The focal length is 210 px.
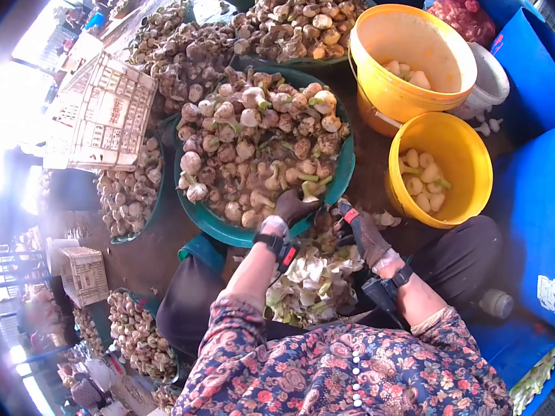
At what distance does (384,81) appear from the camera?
0.326 m

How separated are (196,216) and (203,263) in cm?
16.6

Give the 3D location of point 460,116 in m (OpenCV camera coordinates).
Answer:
(0.646, -0.343, 0.501)

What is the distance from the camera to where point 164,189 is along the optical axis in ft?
2.858

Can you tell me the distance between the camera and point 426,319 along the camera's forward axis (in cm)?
26.1

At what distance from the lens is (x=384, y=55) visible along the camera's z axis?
18.48 inches

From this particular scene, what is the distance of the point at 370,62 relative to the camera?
316 mm

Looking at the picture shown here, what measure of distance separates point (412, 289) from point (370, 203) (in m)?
0.379

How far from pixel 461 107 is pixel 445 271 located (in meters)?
0.568

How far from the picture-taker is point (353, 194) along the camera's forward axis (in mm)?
647

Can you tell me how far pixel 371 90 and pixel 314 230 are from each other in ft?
1.345

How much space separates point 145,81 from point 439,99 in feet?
2.715

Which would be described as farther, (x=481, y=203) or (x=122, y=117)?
(x=122, y=117)

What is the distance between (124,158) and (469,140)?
0.977 metres

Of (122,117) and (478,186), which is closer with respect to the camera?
(478,186)

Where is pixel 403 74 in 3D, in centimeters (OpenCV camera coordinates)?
(40.3, -44.8, 51.3)

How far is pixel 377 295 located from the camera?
12.25 inches

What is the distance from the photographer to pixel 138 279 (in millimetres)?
973

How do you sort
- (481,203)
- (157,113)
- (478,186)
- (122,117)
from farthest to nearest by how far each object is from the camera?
(157,113) > (122,117) > (478,186) > (481,203)

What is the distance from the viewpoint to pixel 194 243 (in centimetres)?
58.0

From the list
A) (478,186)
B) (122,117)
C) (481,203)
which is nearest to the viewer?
(481,203)

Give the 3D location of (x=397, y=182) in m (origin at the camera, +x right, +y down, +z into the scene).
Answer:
(0.249, -0.056, 0.394)
